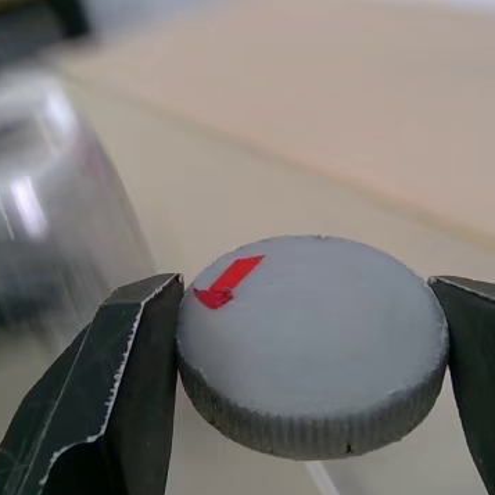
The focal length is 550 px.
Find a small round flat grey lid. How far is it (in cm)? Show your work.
Position in the image: (312, 340)
Edge pixels: (178, 348), (447, 348)
Span in pixels = 447 - 178 = 269 px
Physical span ~ 4.3 cm
Distance from the camera = focal length * physical span / span in pixels = 550 * 4.3 / 269 = 8.8 cm
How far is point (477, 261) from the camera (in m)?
0.307
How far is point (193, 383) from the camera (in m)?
0.087
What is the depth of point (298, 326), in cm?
9.2
